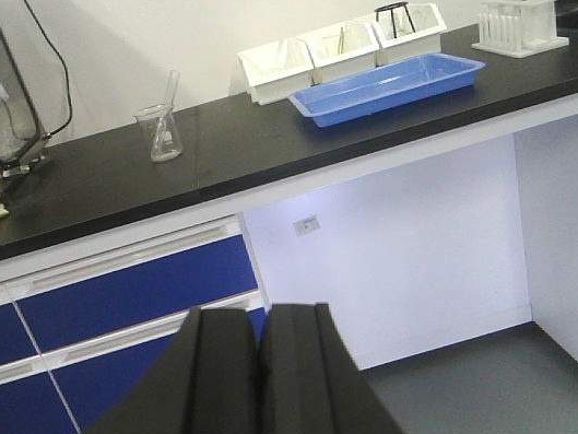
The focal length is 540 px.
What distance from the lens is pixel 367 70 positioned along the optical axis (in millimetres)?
1176

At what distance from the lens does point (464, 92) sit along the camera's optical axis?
0.945m

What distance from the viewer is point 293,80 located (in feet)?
4.144

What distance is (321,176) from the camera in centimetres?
86.3

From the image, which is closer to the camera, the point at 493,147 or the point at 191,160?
the point at 191,160

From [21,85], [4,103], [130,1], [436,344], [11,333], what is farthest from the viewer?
[436,344]

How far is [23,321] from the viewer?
887mm

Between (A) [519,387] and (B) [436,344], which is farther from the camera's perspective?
(B) [436,344]

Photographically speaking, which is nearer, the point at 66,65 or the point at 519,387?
the point at 519,387

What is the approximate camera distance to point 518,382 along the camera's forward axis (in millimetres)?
1346

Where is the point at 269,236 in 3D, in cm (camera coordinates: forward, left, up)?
(129.3, 4.7, -4.8)

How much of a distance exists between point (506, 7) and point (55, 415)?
1.175 meters

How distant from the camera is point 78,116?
1469 mm

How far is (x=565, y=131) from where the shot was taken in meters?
1.096

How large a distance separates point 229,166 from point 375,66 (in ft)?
1.852

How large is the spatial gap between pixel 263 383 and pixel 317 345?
12 millimetres

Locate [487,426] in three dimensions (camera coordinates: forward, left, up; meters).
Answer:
(1.246, -0.440, -0.467)

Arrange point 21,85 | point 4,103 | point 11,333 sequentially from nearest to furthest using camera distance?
1. point 11,333
2. point 4,103
3. point 21,85

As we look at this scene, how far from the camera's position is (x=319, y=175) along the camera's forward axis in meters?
0.860

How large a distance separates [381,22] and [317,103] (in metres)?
0.345

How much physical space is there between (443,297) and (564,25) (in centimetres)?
74.3

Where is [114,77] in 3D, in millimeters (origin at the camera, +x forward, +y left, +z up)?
(1448, 478, 383)

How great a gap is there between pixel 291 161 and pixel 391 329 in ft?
2.485
